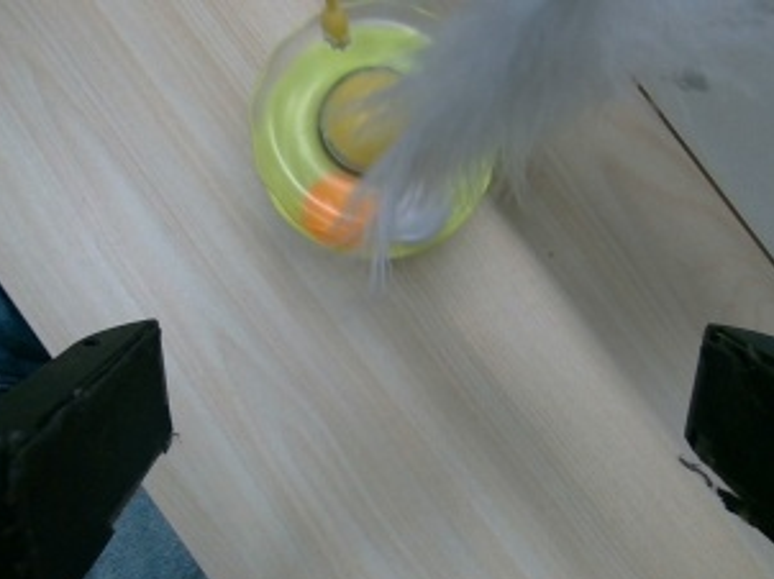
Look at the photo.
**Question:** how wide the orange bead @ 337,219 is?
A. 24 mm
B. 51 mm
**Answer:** A

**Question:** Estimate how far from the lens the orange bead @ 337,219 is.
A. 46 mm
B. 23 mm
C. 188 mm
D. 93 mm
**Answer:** C

